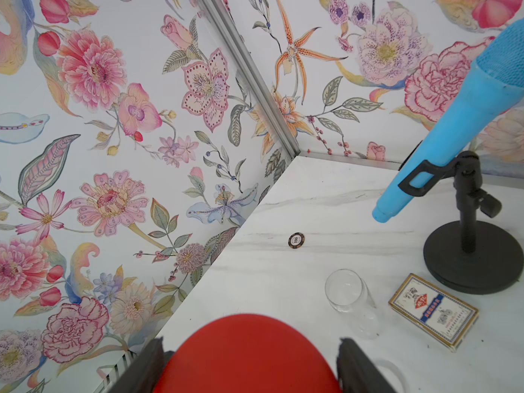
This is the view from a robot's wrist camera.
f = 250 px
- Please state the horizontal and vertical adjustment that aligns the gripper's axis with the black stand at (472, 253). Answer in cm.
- right: 32.2 centimetres; down: 12.2 centimetres
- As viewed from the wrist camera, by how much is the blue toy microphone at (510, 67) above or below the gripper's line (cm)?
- up: 9.6 centimetres
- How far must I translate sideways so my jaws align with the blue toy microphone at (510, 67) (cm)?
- right: 19.4 centimetres
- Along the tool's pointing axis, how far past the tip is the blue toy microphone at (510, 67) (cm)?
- 15.4 centimetres
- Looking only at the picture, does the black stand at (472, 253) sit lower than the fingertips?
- no
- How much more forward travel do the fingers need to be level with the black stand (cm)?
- 24.4 centimetres
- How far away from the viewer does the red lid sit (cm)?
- 7.6 centimetres
